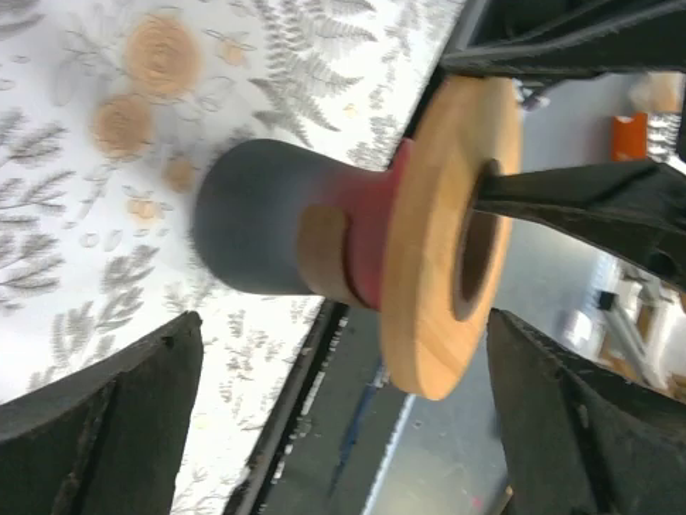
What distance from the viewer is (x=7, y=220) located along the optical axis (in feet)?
0.774

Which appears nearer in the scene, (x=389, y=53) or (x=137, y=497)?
(x=137, y=497)

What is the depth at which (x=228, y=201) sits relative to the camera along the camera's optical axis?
0.291m

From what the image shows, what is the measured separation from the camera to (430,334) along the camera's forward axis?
17.2 cm

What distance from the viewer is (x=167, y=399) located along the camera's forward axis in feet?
0.394

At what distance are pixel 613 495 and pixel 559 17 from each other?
46.7 centimetres

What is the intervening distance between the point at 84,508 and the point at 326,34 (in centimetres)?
32.4

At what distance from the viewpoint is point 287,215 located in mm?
269

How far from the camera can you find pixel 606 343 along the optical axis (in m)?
0.911

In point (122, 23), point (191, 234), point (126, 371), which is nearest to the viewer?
point (126, 371)

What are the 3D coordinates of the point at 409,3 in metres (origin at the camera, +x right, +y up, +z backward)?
(0.049, 0.187, -0.406)

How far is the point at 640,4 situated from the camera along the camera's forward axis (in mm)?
161

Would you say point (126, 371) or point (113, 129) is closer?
point (126, 371)

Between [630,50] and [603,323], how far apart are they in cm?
79.3

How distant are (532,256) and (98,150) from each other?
492mm

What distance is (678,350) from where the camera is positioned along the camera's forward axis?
1.005 metres

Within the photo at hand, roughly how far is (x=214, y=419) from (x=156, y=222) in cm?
12.6

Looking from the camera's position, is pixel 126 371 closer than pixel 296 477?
Yes

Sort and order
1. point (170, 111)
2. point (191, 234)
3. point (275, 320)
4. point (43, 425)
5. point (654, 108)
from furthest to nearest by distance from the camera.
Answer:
point (654, 108) → point (275, 320) → point (191, 234) → point (170, 111) → point (43, 425)

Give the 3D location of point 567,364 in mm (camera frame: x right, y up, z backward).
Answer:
(42, -20, -104)

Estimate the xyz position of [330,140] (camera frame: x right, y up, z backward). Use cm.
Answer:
(-0.8, 7.8, -36.8)

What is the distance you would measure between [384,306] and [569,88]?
0.565 metres

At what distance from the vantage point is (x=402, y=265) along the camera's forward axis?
155 mm
